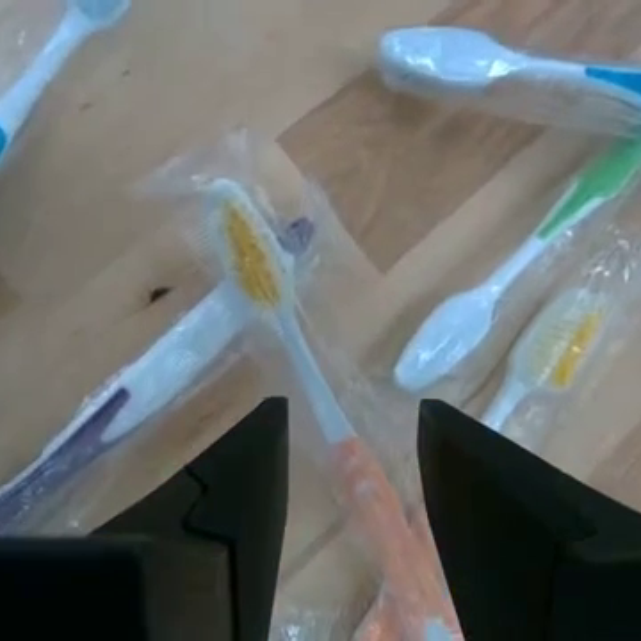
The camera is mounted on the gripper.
Input: Sideways distance, fingertips to the white-bristled toothbrush at pixel (x=444, y=59)?
A) right: 27 millimeters
B) left: 27 millimeters
Output: A) right: 27 millimeters
Input: Suppose you drive the end effector forward by 30 millimeters. Would you still come up short of the white-bristled toothbrush at pixel (x=444, y=59)?
A) No
B) Yes
Output: B) Yes
